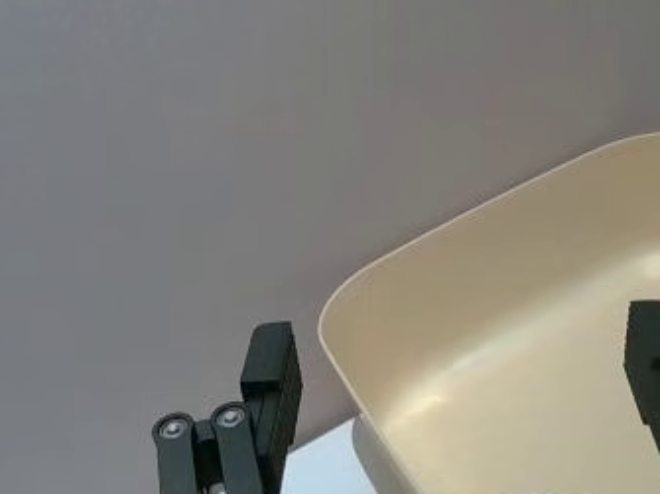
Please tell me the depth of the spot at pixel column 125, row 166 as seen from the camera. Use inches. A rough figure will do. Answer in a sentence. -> The distance between the lens and the spot at pixel column 125, row 166 is 14 inches.
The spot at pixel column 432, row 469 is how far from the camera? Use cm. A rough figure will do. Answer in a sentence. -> In camera coordinates, the spot at pixel column 432, row 469 has a depth of 37 centimeters.
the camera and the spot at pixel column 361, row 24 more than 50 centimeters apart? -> No
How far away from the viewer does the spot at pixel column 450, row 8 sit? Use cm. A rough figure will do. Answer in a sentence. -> The spot at pixel column 450, row 8 lies at roughly 38 centimeters from the camera.
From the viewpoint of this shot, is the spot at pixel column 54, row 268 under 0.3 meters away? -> No
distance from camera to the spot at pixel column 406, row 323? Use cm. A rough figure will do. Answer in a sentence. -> From where the picture was taken, the spot at pixel column 406, row 323 is about 42 centimeters away.
